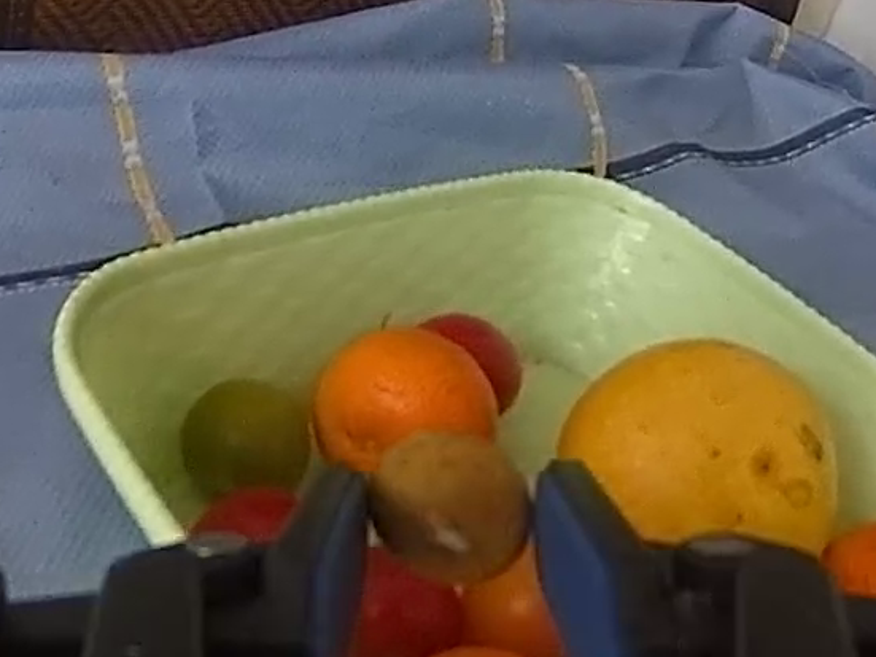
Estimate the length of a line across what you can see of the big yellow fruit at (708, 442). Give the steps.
Physical size ≈ 5.9 cm
Edges: (561, 431), (834, 453)
Size in the image = √((834 − 561)² + (453 − 431)²) = 274 px
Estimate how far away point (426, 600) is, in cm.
21.8
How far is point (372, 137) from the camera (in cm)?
38.1
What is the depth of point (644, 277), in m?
0.32
